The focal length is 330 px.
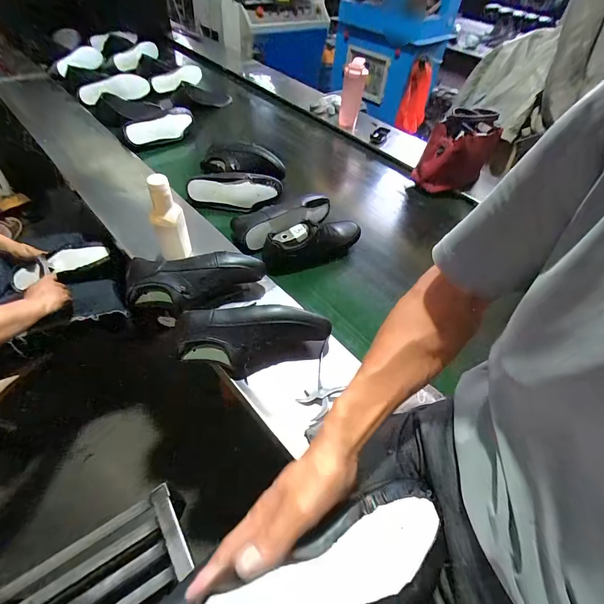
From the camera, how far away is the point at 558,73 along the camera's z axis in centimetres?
123.7

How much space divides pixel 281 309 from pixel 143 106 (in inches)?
52.29

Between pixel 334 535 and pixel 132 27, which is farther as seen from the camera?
pixel 132 27

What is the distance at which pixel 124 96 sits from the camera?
54.20 inches

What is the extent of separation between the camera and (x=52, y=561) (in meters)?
0.796

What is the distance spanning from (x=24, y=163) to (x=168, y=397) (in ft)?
4.909

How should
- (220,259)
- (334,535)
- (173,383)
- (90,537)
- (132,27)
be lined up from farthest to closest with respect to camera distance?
1. (132,27)
2. (173,383)
3. (90,537)
4. (220,259)
5. (334,535)

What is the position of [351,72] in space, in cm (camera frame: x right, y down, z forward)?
(18.5, -86.2, 124.8)

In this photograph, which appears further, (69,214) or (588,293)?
(69,214)

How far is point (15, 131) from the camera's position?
1573 millimetres

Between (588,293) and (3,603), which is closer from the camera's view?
(588,293)

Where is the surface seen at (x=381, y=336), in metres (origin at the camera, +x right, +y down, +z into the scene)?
(0.091, 0.040, 0.382)

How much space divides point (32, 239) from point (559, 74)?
8.727 feet

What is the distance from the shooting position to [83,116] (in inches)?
53.07

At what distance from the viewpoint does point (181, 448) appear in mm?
1210

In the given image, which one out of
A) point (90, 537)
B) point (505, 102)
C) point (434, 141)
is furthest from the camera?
point (505, 102)

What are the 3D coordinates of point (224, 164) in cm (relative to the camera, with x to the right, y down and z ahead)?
(-24.7, -44.2, 106.5)

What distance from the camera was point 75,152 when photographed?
56.41 inches

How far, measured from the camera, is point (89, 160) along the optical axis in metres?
1.424

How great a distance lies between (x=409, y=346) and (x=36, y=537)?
1.378m

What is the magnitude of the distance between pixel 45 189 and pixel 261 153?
1.486 m

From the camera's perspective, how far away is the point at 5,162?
167.5cm

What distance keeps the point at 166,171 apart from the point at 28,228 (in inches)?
48.86
